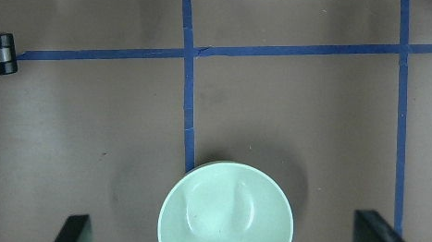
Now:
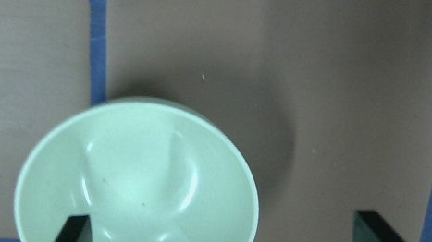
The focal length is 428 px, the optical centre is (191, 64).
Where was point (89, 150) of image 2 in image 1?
[187, 197]
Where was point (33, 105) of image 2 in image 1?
[151, 172]
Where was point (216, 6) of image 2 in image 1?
[255, 106]
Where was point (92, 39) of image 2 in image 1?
[186, 129]
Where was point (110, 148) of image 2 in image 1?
[198, 195]
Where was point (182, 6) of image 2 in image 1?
[236, 107]
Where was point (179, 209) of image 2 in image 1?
[243, 230]
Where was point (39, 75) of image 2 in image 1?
[154, 153]
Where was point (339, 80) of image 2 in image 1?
[330, 143]
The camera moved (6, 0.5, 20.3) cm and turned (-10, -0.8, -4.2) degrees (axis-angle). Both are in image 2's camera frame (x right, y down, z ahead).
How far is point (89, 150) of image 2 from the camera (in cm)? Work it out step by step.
Same point in image 1: (187, 197)
Lens distortion: small
Without the rotation = (187, 197) rotated by (10, 0.8, 4.2) degrees = (186, 118)
Disparity in x = 186 - 89 = 97 px
Pixels from centre = 186 - 191 = -5 px
Depth = (focal length * move right - pixels from centre * move ahead) / disparity = (428 * 6 - (-5) * 20.3) / 97 = (2568 - (-101.5)) / 97 = 2669.5 / 97 = 27.5 cm
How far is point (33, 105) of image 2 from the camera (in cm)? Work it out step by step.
Same point in image 1: (151, 172)
Lens distortion: small
Without the rotation = (151, 172) rotated by (10, 0.8, 4.2) degrees = (153, 92)
Disparity in x = 153 - 33 = 120 px
Pixels from centre = 153 - 191 = -38 px
Depth = (focal length * move right - pixels from centre * move ahead) / disparity = (428 * 6 - (-38) * 20.3) / 120 = (2568 - (-771.4)) / 120 = 3339.4 / 120 = 27.8 cm
